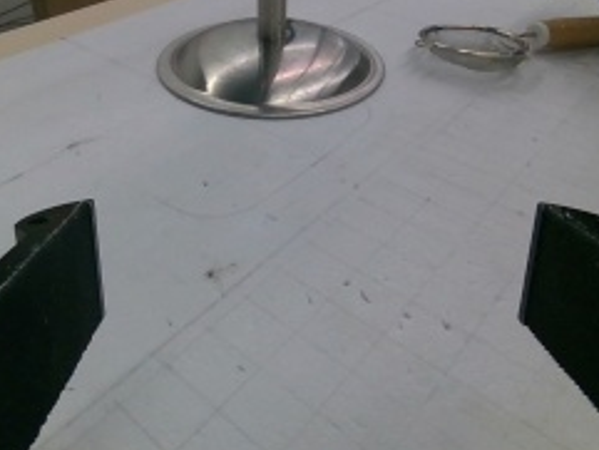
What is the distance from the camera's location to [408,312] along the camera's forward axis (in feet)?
0.68

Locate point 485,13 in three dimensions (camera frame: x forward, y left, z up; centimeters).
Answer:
(45.3, -15.4, 17.6)

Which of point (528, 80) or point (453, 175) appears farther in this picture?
point (528, 80)

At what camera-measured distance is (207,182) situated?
25.7cm

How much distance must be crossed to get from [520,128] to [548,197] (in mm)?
64

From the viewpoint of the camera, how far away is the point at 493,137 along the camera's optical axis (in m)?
0.30

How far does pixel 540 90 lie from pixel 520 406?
0.24 m

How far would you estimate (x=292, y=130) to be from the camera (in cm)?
29.7

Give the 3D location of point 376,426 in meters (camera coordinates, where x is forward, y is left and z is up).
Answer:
(0.171, -0.023, -0.062)

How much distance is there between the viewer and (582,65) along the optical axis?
0.38 meters

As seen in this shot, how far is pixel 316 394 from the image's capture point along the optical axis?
178mm

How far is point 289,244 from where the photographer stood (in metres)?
0.23

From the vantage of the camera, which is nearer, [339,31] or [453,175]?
[453,175]

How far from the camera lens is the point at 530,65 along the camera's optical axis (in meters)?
0.38

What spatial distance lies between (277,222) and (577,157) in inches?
6.66

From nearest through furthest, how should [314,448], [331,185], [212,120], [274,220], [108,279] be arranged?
[314,448], [108,279], [274,220], [331,185], [212,120]

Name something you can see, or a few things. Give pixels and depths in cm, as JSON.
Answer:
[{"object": "strainer", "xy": [478, 43], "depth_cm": 38.7}]

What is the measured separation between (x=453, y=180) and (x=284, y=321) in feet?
0.41
